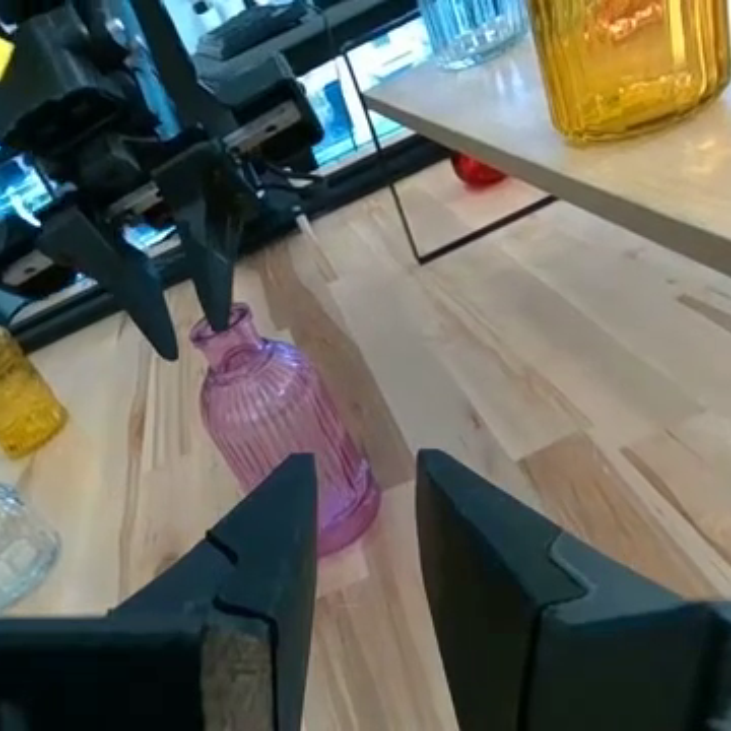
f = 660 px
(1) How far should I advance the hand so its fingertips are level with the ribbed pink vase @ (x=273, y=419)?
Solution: Close to 16.9 cm.
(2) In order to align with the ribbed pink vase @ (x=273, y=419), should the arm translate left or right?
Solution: Easy: left.
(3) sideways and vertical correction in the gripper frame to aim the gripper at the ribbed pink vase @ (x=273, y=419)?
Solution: It's 2.6 cm to the left and 6.8 cm down in the gripper's frame.
